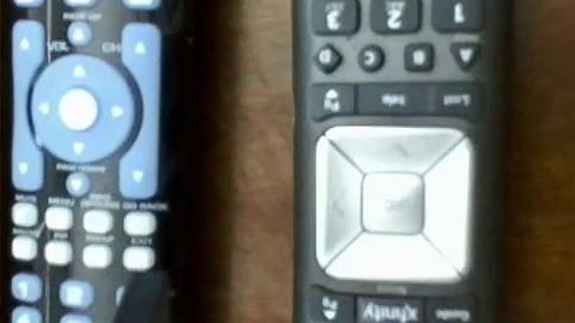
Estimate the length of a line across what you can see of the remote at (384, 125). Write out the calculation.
Physical size: about 4.6 cm
Endpoints: (295, 125), (504, 125)
Size in the image = 504 - 295 = 209 px
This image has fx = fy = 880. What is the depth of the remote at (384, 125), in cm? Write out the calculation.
Distance from the camera = focal length * physical size / size in the image = 880 * 4.6 / 209 = 19.4 cm
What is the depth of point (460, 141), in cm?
19.1
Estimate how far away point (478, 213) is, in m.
0.192
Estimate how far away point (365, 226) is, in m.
0.198
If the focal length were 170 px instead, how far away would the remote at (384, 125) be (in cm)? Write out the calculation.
Distance from the camera = focal length * physical size / size in the image = 170 * 4.6 / 209 = 3.7 cm
